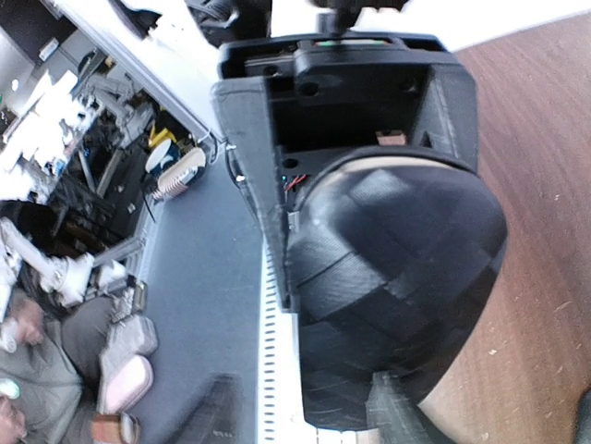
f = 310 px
The camera sees the spot at pixel column 458, row 79 at a depth of 4.0 in.
The camera sees the spot at pixel column 424, row 182 at a depth of 2.5 in.
The camera sees the spot at pixel column 70, row 95 at a depth of 125.4 in.
The camera sees the spot at pixel column 383, row 384 at a depth of 3.4 in.
The camera sees the spot at pixel column 345, row 168 at a depth of 2.7 in.
